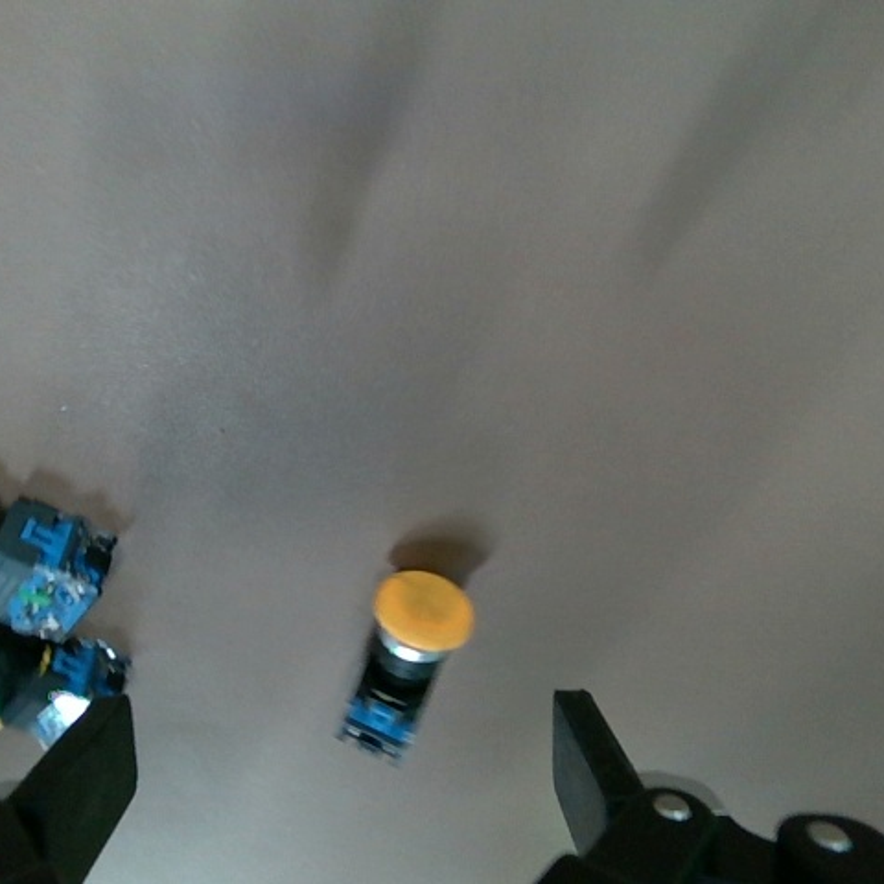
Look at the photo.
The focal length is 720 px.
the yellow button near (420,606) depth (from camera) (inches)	10.5
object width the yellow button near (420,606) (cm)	3.8
